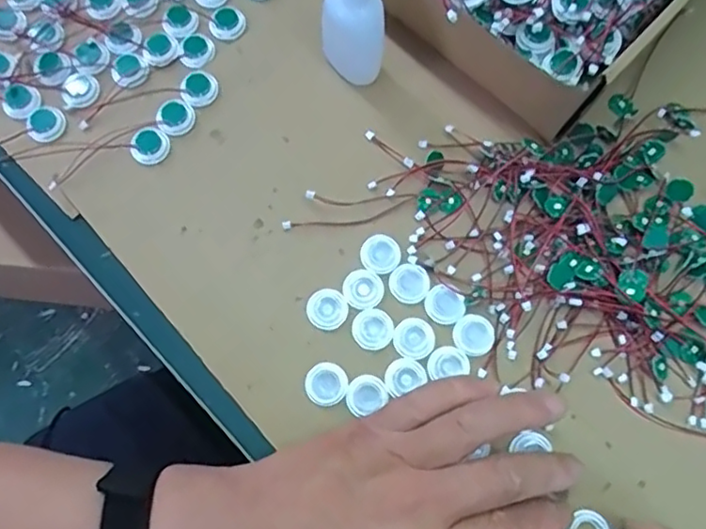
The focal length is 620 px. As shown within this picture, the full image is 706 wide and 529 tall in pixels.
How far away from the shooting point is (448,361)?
34.3 centimetres

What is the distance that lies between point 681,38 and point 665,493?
0.278m

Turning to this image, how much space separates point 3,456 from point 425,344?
0.721 feet

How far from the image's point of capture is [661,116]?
0.371 m

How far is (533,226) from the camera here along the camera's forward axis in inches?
14.16

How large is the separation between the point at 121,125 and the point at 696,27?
14.48 inches

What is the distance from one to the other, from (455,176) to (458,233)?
0.034 meters

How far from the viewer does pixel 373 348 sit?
1.135ft

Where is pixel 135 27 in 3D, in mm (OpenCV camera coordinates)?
(-138, -150, 387)

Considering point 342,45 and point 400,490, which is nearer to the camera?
point 400,490

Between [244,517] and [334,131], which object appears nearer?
[244,517]

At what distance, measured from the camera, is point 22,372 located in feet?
3.418

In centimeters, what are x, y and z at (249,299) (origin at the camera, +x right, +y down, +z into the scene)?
(-6.0, 2.0, 35.4)

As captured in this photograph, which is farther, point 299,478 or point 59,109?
point 59,109

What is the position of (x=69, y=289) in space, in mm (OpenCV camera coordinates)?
(-498, 45, 1069)

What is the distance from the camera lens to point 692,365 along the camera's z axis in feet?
1.129

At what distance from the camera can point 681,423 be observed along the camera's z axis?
0.339m

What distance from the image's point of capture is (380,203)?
0.366 m

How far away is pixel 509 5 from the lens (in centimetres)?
35.6

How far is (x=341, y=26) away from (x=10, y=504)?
0.292 meters

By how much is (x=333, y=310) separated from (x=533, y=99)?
0.172m
